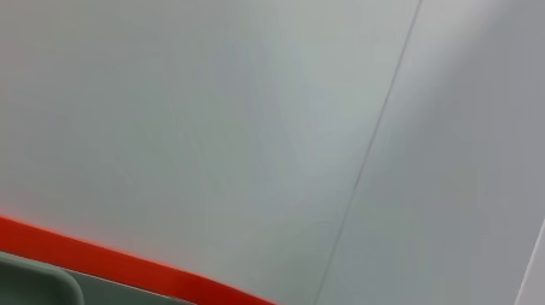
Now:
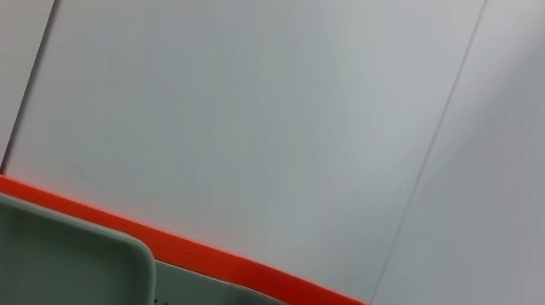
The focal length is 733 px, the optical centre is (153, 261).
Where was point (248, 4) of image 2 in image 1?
[181, 12]
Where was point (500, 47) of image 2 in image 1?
[432, 54]
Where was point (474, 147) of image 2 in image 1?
[409, 153]
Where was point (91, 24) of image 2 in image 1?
[18, 33]
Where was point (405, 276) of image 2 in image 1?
[345, 283]
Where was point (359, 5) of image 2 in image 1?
[293, 13]
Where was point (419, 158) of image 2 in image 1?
[356, 165]
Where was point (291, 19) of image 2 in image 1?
[226, 28]
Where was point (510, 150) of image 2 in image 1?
[443, 155]
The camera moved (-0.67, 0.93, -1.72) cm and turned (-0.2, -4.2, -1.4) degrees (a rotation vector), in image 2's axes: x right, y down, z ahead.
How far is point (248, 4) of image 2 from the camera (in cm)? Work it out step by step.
Same point in image 1: (181, 12)
Lens distortion: small
Corrected for the turn = (181, 12) rotated by (0.2, 4.2, 1.4) degrees = (241, 9)
Shift in x = 241 - 248 = -7 px, too small to triangulate
Depth: about 57.6 cm
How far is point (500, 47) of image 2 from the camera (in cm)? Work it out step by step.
Same point in image 1: (432, 54)
Lens distortion: small
Corrected for the turn = (432, 54) rotated by (0.2, 4.2, 1.4) degrees = (501, 52)
Shift in y = 52 - 47 = 5 px, too small to triangulate
Depth: about 75.4 cm
